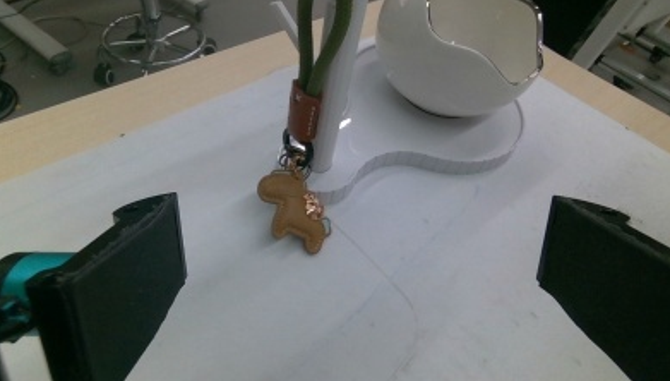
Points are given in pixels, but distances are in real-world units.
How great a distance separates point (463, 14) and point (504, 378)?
0.956 ft

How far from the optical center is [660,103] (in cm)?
171.2

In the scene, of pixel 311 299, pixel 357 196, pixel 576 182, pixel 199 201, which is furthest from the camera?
pixel 576 182

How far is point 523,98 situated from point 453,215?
19.1cm

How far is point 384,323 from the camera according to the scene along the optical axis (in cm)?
21.7

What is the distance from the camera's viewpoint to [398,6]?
0.262 meters

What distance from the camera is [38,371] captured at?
172 mm

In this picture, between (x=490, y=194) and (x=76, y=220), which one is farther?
(x=490, y=194)

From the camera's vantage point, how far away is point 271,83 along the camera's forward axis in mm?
331

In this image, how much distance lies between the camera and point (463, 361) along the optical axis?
21.2 cm

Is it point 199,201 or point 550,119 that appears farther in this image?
point 550,119

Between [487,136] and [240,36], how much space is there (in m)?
1.379

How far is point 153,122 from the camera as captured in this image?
0.278 metres

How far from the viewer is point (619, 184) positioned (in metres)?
0.330

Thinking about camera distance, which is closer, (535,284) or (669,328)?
(669,328)

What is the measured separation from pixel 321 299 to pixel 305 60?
5.28 inches

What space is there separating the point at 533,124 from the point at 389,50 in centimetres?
17.6

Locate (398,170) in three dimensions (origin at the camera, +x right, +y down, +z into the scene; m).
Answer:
(0.049, -0.015, 0.293)

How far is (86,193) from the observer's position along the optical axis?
0.764 feet

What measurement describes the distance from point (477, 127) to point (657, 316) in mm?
274

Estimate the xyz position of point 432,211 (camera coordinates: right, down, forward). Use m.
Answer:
(0.071, 0.016, 0.274)

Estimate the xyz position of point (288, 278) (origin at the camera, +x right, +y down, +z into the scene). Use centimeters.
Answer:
(-2.8, 5.3, 22.3)

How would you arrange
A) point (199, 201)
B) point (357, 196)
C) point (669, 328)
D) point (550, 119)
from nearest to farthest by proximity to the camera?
point (669, 328) < point (199, 201) < point (357, 196) < point (550, 119)
